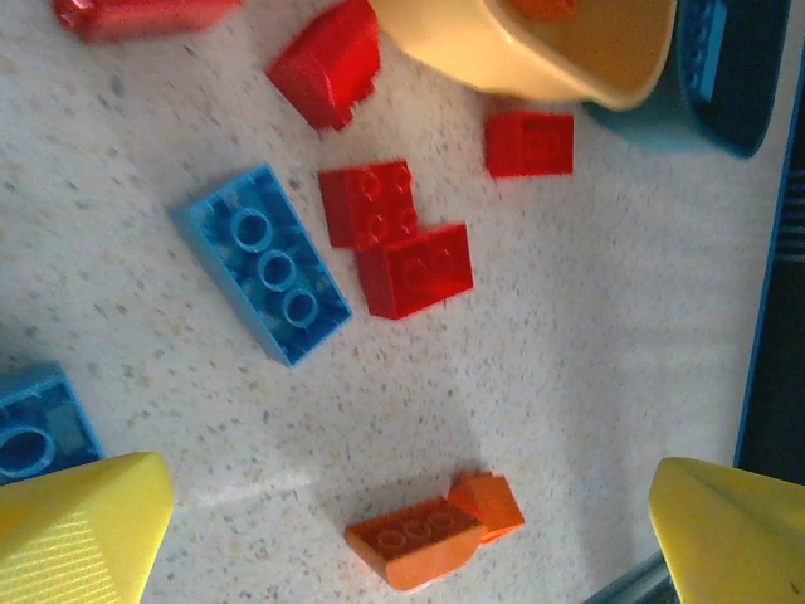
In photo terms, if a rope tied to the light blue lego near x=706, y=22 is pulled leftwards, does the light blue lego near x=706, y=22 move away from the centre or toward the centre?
toward the centre
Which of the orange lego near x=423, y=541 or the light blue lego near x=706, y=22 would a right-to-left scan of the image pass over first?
the light blue lego
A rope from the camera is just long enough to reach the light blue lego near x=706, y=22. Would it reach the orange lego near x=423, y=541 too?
yes
